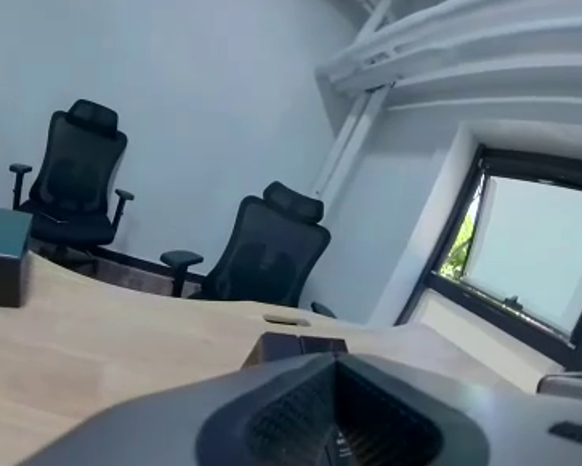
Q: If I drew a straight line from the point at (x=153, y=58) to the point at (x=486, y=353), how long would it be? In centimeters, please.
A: Approximately 252.5 cm.
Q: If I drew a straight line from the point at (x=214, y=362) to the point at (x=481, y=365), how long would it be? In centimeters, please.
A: Approximately 81.2 cm.
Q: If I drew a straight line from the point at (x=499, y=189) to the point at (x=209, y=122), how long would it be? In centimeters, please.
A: Approximately 190.3 cm.
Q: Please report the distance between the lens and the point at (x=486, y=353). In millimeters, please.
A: Estimated at 848 mm.
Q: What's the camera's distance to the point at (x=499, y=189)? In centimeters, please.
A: I'd estimate 110.6 cm.
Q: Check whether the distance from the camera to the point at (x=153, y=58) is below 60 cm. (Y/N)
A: N
